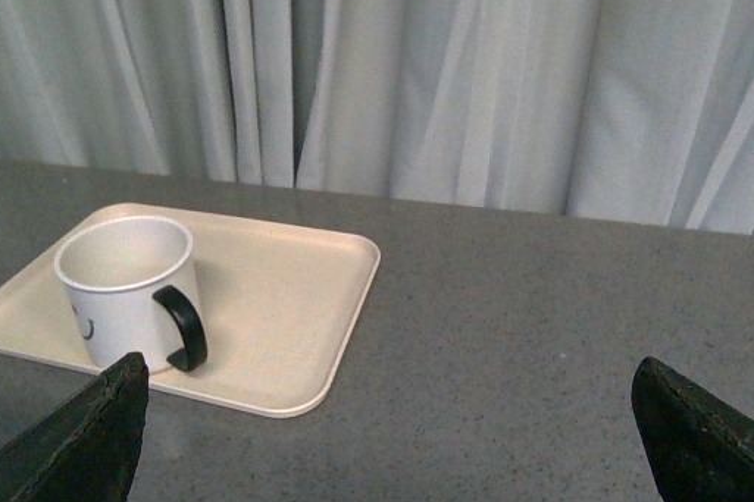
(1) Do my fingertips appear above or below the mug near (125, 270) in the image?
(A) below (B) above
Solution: (A)
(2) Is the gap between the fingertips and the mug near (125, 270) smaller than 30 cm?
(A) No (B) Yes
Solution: (A)
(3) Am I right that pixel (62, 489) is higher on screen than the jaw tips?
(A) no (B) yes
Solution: (A)
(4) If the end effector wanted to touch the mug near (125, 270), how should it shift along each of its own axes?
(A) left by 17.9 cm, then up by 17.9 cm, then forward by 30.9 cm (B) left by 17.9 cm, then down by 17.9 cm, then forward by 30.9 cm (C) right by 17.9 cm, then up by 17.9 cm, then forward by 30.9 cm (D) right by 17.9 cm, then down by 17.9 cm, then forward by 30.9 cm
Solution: (B)
